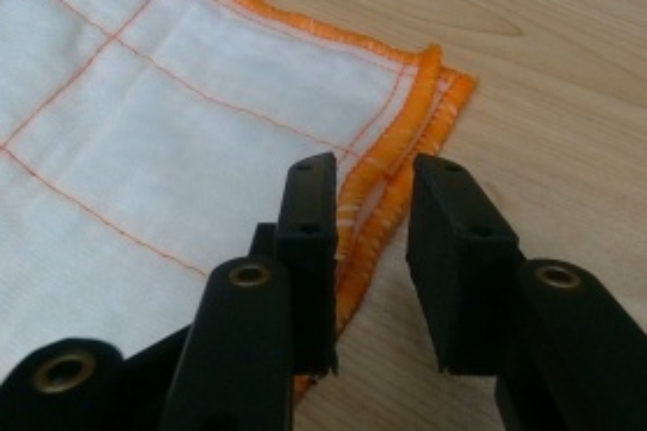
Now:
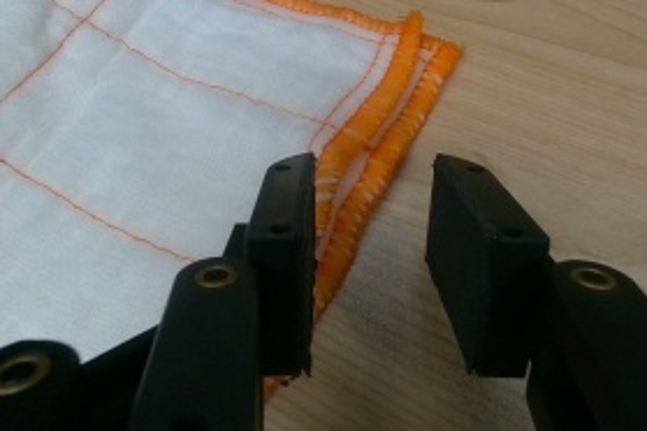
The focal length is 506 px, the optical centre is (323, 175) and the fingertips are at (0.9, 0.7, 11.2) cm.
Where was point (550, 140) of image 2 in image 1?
[557, 174]
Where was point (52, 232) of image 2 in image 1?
[82, 247]
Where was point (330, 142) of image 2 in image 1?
[353, 170]
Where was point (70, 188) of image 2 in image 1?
[100, 204]
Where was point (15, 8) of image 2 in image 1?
[47, 23]
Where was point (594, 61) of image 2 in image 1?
[600, 99]
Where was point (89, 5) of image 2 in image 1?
[118, 22]
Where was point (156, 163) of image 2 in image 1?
[184, 183]
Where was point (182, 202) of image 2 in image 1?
[208, 222]
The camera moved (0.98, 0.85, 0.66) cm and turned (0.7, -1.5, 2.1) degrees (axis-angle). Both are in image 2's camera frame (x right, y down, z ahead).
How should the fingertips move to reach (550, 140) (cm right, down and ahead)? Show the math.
Same point in image 1: (557, 174)
Lens distortion: small
Corrected for the turn = (557, 174) rotated by (-0.7, 1.5, -2.1) degrees = (573, 171)
Parallax in y = 171 - 140 = 31 px
Pixels from centre = 171 - 175 = -4 px
Depth = (focal length * move down - pixels from centre * move ahead) / parallax = (506 * 0.85 - (-4) * 0.66) / 31 = (430.1 - (-2.64)) / 31 = 432.74 / 31 = 14.0 cm
Right of the camera = (x - centre x) * depth / focal length = (550 - 323) * 14.0 / 506 = 6.3 cm
Down from the camera = (y - centre y) * depth / focal length = (140 - 175) * 14.0 / 506 = -1.0 cm
From the fingertips = (right, down, depth) - fingertips = (6.3, -1.0, 14.0) - (0.9, 0.7, 11.2) = (5.4, -1.7, 2.8) cm
Is that point where the fingertips would close? no
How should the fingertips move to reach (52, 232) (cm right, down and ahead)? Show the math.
Same point in image 1: (82, 247)
Lens distortion: small
Corrected for the turn = (82, 247) rotated by (-0.7, 1.5, -2.1) degrees = (100, 261)
Parallax in x = 100 - 52 = 48 px
Pixels from centre = 100 - 323 = -223 px
Depth = (focal length * move right - pixels from centre * move ahead) / parallax = (506 * 0.98 - (-223) * 0.66) / 48 = (495.88 - (-147.18)) / 48 = 643.06 / 48 = 13.4 cm
Right of the camera = (x - centre x) * depth / focal length = (52 - 323) * 13.4 / 506 = -7.2 cm
Down from the camera = (y - centre y) * depth / focal length = (232 - 175) * 13.4 / 506 = 1.5 cm
From the fingertips = (right, down, depth) - fingertips = (-7.2, 1.5, 13.4) - (0.9, 0.7, 11.2) = (-8.1, 0.8, 2.2) cm
Is that point where the fingertips would close? no
